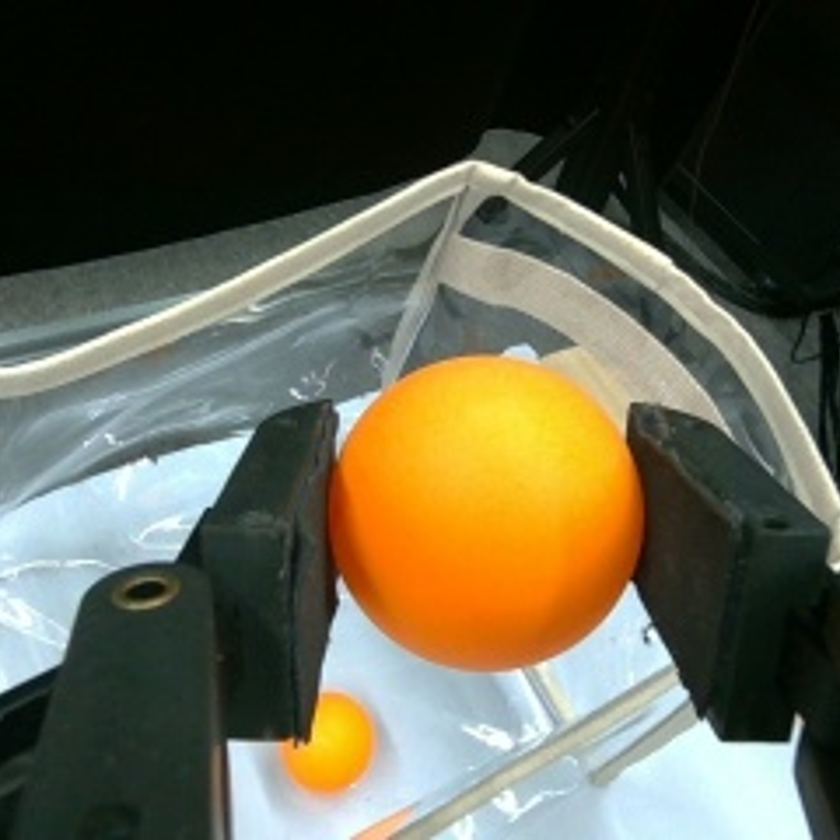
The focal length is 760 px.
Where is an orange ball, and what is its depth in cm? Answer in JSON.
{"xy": [323, 761], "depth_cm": 30.9}
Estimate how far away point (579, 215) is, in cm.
25.8
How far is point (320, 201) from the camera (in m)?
1.40
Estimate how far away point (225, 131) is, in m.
1.20
